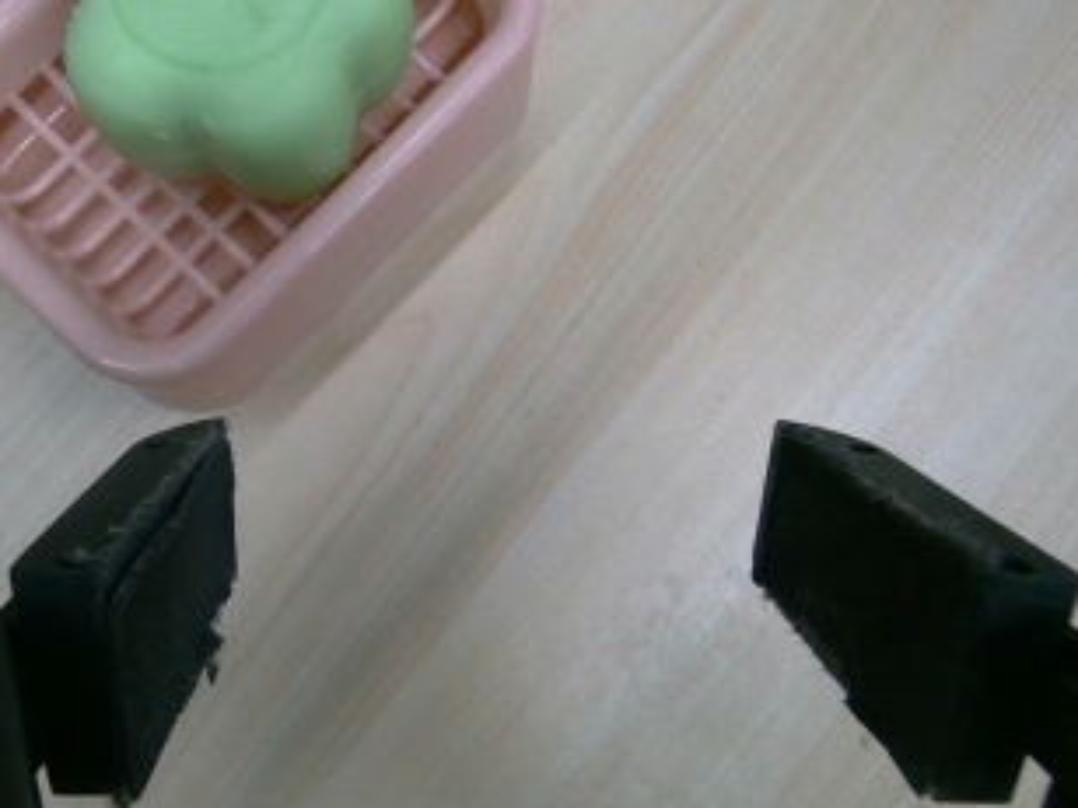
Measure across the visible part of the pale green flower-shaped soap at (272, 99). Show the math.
Physical size ≈ 5.5 cm
Opposite edges: (78, 99), (379, 99)
Apparent size = 379 - 78 = 301 px
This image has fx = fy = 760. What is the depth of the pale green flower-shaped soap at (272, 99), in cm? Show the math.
Distance = focal length * physical size / apparent size = 760 * 5.5 / 301 = 13.9 cm
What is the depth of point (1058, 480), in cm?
17.7
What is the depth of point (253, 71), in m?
0.130
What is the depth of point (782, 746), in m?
0.170
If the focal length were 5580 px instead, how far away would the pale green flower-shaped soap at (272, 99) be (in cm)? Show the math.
Distance = focal length * physical size / apparent size = 5580 * 5.5 / 301 = 102.0 cm
